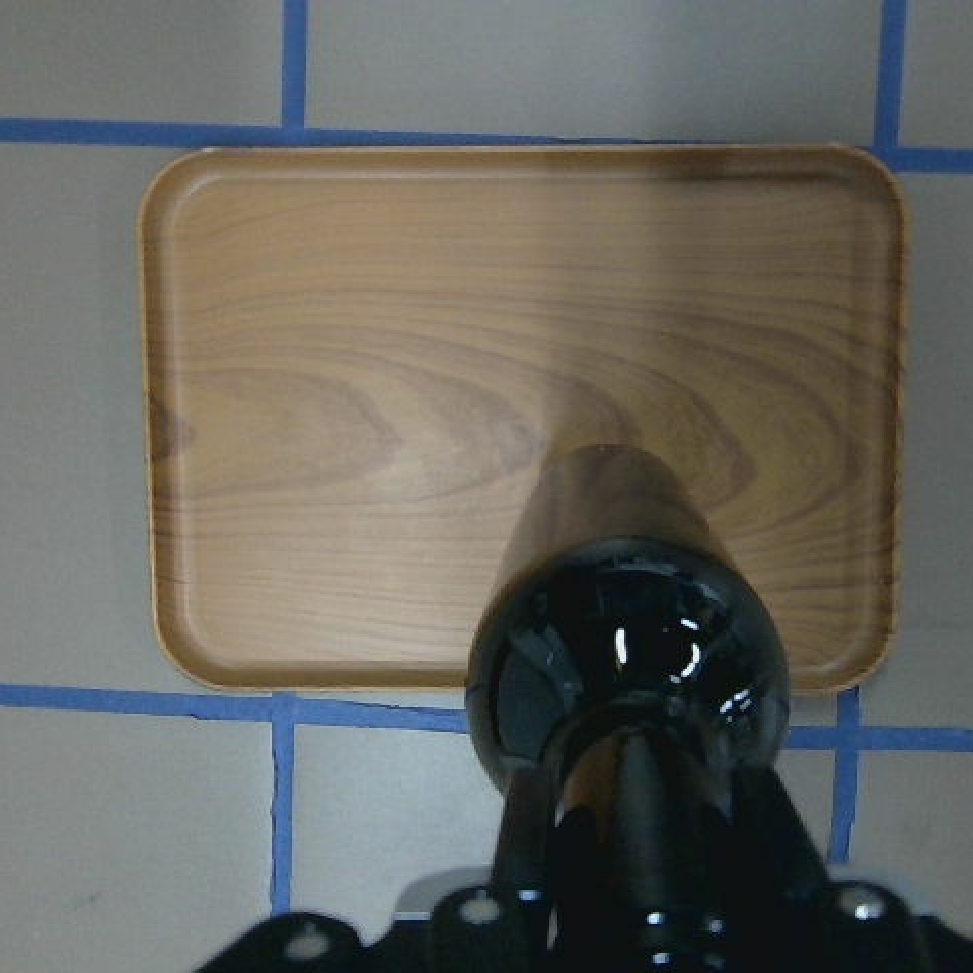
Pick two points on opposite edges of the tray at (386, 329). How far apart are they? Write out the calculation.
Real span ≈ 31.5 cm
Edges: (146, 419), (899, 419)
Span in pixels = 899 - 146 = 753 px
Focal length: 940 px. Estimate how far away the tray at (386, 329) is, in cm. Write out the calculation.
Distance = focal length · real span / span in pixels = 940 · 31.5 / 753 = 39.3 cm
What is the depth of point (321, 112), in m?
0.39
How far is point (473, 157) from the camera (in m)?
0.38
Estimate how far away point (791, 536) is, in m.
0.39
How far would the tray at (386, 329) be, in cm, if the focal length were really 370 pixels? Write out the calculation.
Distance = focal length · real span / span in pixels = 370 · 31.5 / 753 = 15.5 cm
